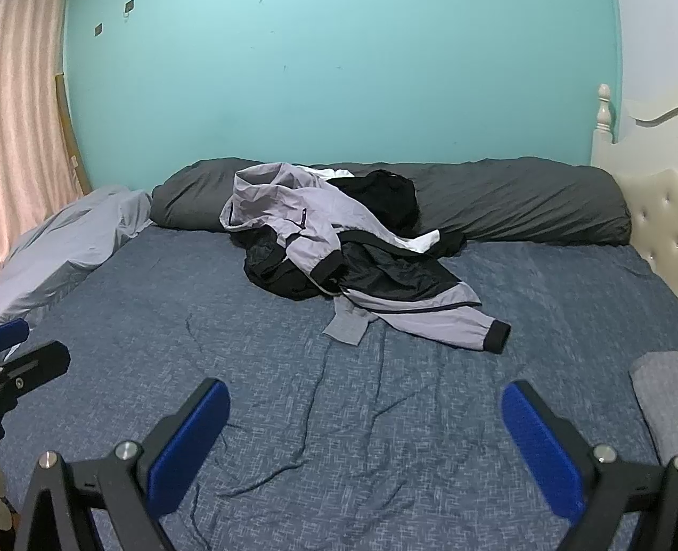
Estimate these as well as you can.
Can you measure the surface at 503,431 to the surface at 444,347? I need it in meters.
0.212 m
Who's farther from the camera here, the surface at 498,454 or the surface at 452,336?
The surface at 452,336 is farther.
What's the camera's distance to the surface at 503,431? I need it in meters.
0.420 m.
Work out how far the surface at 207,316 is from the camera's viewpoint. I need it in meters.
Maybe 0.757 m.
From the camera, how far is the surface at 444,347? I need it in meters.
About 0.601 m.
Which has the larger depth value, the surface at 446,304 or the surface at 616,383?
My answer is the surface at 446,304.
